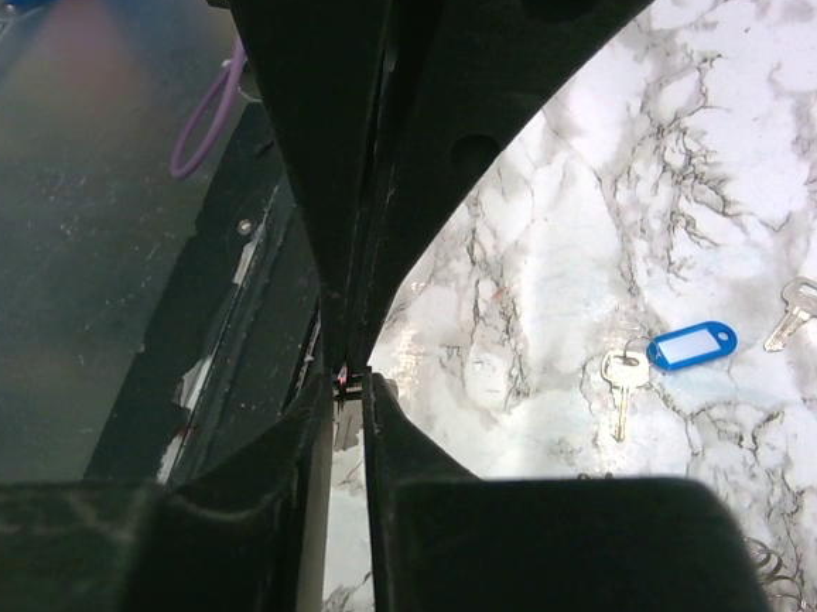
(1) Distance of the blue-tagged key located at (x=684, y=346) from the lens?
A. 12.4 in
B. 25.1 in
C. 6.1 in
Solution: A.
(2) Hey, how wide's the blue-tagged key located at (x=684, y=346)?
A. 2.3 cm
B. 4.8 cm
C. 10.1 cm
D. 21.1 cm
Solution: A.
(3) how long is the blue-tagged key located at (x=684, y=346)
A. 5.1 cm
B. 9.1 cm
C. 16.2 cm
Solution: A.
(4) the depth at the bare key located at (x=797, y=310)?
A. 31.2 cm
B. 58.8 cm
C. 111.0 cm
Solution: A.
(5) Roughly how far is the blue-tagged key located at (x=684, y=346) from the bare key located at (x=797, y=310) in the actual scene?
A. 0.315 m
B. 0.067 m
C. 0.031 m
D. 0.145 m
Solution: B.
